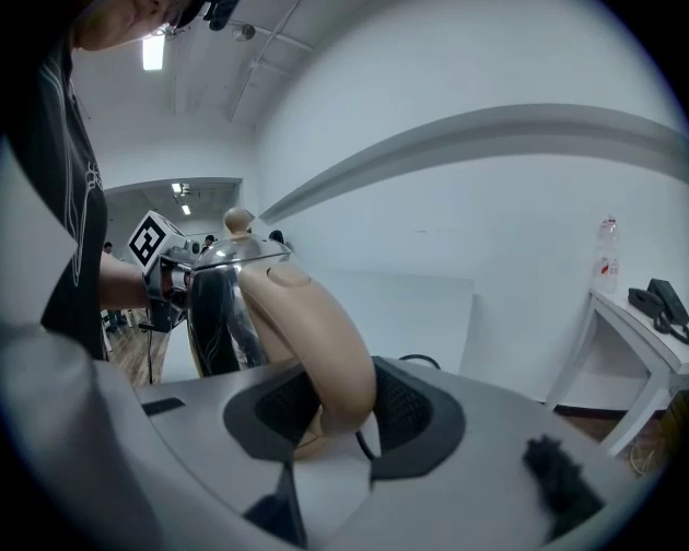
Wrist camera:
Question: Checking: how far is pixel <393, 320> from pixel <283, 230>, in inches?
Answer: 75.3 in.

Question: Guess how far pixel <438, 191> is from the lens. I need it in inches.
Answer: 27.6 in.

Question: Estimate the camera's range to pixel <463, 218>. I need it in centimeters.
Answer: 64.7 cm.

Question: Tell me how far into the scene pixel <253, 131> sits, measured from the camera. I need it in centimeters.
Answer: 197.2 cm.

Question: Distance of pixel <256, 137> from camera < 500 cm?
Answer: Yes.

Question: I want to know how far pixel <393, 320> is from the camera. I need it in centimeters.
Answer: 40.6 cm.

